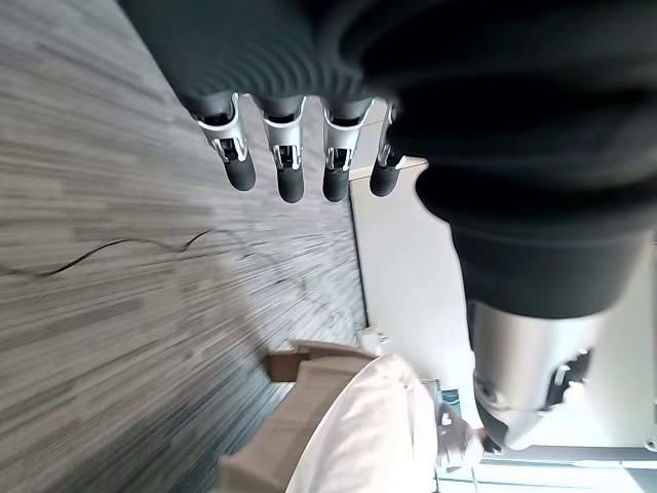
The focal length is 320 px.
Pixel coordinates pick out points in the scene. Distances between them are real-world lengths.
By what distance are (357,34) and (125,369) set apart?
2.696ft

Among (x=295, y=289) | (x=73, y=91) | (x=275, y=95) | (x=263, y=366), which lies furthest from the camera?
(x=295, y=289)

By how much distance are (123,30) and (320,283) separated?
4.766 ft

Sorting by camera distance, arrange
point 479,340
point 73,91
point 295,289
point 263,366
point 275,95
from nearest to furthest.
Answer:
point 275,95
point 479,340
point 73,91
point 263,366
point 295,289

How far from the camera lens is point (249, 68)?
0.079 m

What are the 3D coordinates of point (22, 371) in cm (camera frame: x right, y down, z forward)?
(-51.1, 17.6, 51.7)

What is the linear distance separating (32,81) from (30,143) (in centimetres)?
11.9

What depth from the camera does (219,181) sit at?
1.086 meters

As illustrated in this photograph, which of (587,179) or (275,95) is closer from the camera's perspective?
(587,179)

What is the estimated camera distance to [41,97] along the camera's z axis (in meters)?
0.592

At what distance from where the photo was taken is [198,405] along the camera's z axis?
2.895 feet

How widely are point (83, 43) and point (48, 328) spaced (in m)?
0.595

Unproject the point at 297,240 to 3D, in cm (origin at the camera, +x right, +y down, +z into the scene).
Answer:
(-20.4, -12.1, 168.5)

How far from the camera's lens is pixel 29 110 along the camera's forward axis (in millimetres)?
569

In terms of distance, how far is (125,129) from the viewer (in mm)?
758

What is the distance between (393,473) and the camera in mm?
574

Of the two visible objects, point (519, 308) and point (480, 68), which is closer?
point (480, 68)

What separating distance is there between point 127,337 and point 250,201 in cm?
70.8

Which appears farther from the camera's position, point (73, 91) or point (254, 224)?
point (254, 224)

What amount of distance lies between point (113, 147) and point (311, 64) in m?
0.843

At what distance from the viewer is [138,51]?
2.675 ft

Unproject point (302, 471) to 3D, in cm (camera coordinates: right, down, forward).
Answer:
(-5.6, 35.0, 53.8)

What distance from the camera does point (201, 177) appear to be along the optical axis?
3.275ft
